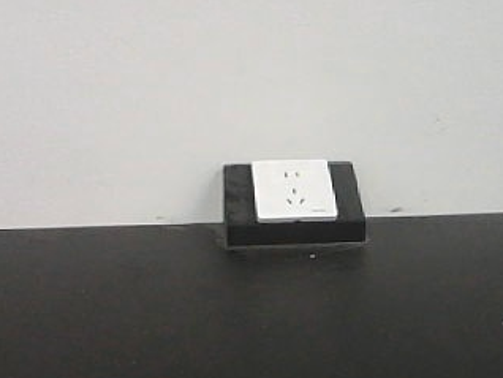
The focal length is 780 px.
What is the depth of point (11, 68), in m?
0.816
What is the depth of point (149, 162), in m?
0.863
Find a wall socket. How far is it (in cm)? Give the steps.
Position in the image: (294, 190)
Endpoints: (255, 191), (333, 189)
Size in the image = sqrt((333 - 255)^2 + (191 - 189)^2) = 78 px
Real size ≈ 8.3 cm
Distance from the camera = focal length * real size / size in the image = 780 * 8.3 / 78 = 83.0 cm
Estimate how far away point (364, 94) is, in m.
0.860
